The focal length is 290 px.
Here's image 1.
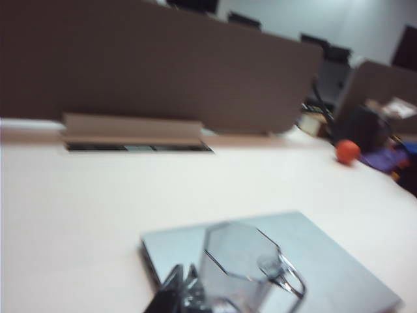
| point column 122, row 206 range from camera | 51.0 cm. |
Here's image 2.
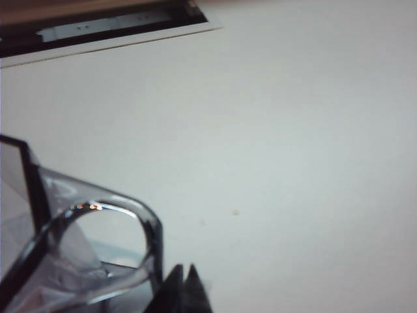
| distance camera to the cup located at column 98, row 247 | 16.6 cm. |
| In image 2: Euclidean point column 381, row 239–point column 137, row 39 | 26.5 cm. |
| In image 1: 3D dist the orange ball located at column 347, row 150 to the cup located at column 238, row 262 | 84.9 cm. |
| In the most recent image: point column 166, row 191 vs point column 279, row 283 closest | Point column 279, row 283. |
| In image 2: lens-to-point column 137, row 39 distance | 29.1 cm. |
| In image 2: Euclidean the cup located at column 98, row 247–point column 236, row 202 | 8.5 cm. |
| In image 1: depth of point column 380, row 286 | 44.4 cm. |
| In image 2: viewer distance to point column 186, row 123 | 22.8 cm. |
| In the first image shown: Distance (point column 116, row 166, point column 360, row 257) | 50.9 cm. |
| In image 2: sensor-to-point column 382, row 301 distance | 15.8 cm. |
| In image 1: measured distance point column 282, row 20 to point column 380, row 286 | 451.6 cm. |
